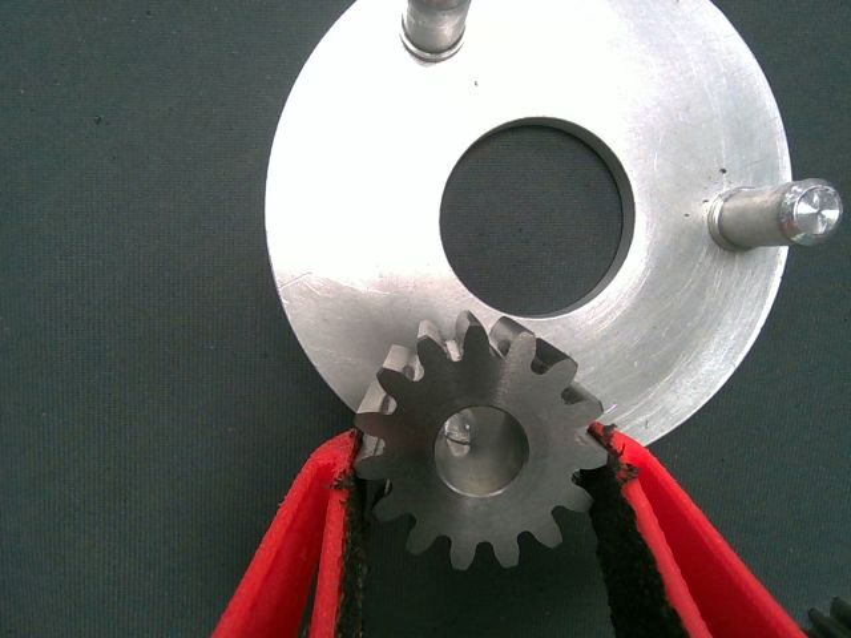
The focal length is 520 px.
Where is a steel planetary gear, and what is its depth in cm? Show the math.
Location: (474, 419)
Endpoints: (371, 385), (588, 506)
Size in the image = sqrt((588 - 371)**2 + (506 - 385)**2) = 248 px
Real size ~ 4.2 cm
Distance from the camera = focal length * real size / size in the image = 520 * 4.2 / 248 = 8.8 cm
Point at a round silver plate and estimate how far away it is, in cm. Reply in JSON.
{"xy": [657, 83], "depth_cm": 12.8}
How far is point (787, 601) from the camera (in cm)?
15.7
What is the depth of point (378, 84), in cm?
12.4
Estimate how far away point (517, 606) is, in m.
0.15
